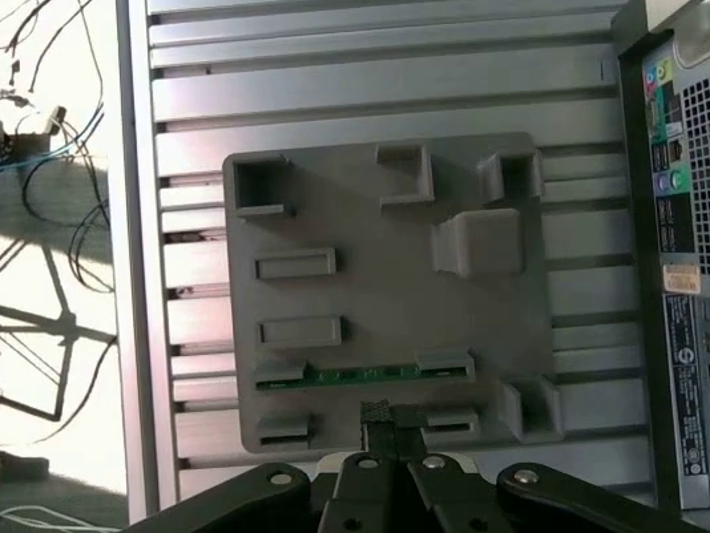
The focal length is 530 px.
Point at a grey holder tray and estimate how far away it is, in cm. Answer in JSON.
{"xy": [388, 274], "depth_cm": 36.2}
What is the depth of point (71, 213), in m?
1.224
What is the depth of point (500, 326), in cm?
36.1
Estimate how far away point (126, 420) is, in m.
0.369
